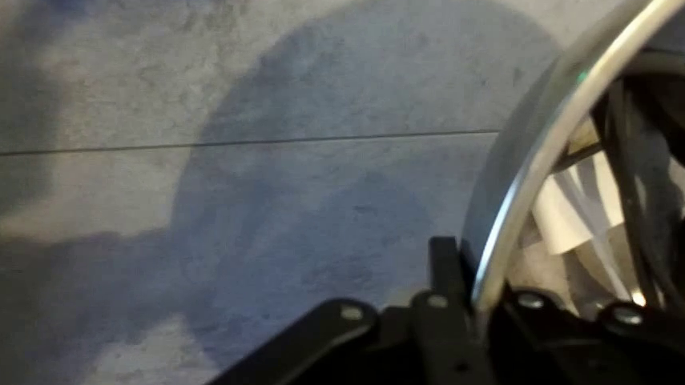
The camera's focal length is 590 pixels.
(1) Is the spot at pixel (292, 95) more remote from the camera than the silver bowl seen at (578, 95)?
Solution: yes
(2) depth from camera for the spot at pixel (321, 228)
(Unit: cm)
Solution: The depth is 26.5 cm.
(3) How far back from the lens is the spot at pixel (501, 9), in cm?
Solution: Approximately 24.8 cm.
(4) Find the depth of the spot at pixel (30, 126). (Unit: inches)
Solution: Depth: 8.4 in.
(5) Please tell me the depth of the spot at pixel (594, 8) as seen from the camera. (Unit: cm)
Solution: It's 26.0 cm away.
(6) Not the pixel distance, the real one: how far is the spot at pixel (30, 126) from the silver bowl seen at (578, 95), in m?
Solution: 0.186 m
